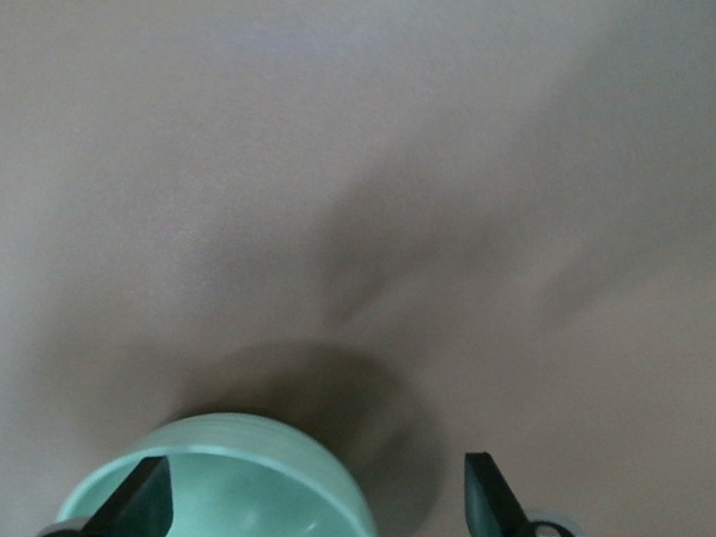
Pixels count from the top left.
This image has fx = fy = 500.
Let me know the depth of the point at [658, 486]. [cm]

The point at [658, 486] sits 23.2 cm from the camera.

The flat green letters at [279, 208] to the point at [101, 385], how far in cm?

I can't see the flat green letters here.

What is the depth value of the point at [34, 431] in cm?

The point at [34, 431] lies at roughly 24.0 cm from the camera.

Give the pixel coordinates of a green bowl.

[235, 515]

